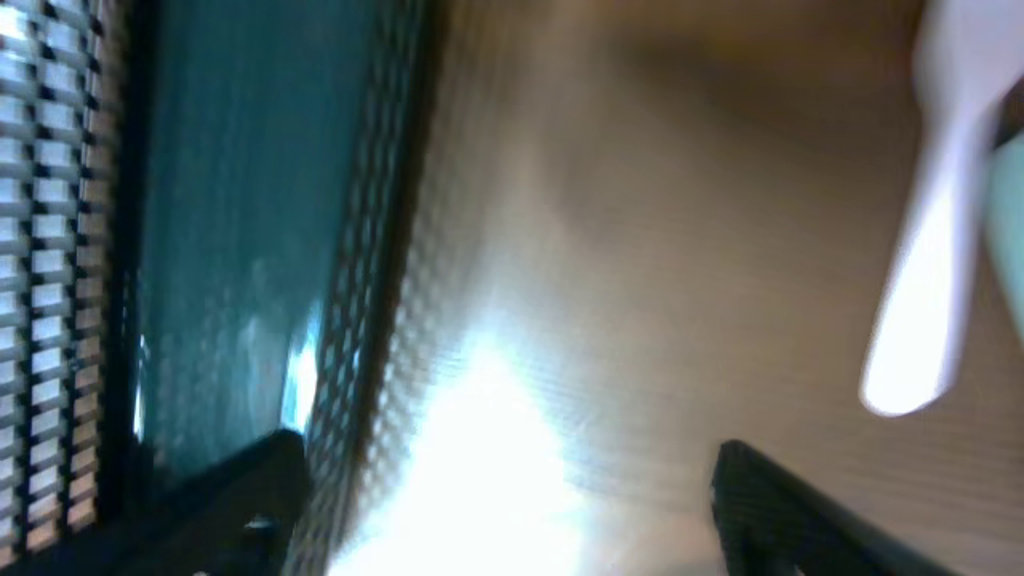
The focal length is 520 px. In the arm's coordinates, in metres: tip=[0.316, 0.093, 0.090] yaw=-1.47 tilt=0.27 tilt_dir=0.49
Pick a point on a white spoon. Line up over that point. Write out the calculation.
White spoon: at (968, 63)
Going straight down, the gripper lands at: (538, 328)
Offset right in the picture ≈ 0.134 m
Offset up in the picture ≈ 0.092 m
Picture right, in the arm's axes = (cos(yaw), sin(yaw)) = (cos(-1.47), sin(-1.47)) = (0.101, -0.995)
Picture up, in the arm's axes = (-sin(yaw), cos(yaw)) = (0.995, 0.101)
Move = offset right × picture right + offset up × picture up = 0.134 × (0.101, -0.995) + 0.092 × (0.995, 0.101) = (0.105, -0.124) m
New position = tip + move = (0.316, 0.093) + (0.105, -0.124) = (0.421, -0.031) m
Length of the move = √(0.105² + (-0.124)²) = 0.162 m
Lined up to begin with (within 0.02 m)? 0.162 ≥ 0.02, so no
